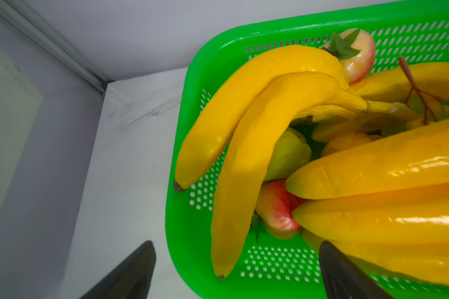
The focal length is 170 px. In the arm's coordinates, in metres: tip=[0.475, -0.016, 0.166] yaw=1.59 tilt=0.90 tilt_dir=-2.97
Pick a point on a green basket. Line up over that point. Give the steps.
Green basket: pixel (426, 31)
Spot straight below the gripper: (254, 244)
Gap right in the image ≈ 0.212 m
Gap up in the image ≈ 0.208 m
Image right, in the arm's axes = (cos(yaw), sin(yaw)) = (cos(1.59), sin(1.59)) = (-0.019, 1.000)
Image up, in the arm's axes = (-sin(yaw), cos(yaw)) = (-1.000, -0.019)
Move = gap right × image right + gap up × image up = 0.212 × (-0.019, 1.000) + 0.208 × (-1.000, -0.019) = (-0.212, 0.208) m
Target = tip + move = (0.475, -0.016) + (-0.212, 0.208) = (0.263, 0.192) m
Length of the move = √((-0.212)² + 0.208²) = 0.297 m
Lined up already (within 0.02 m)? 0.297 ≥ 0.02, so no
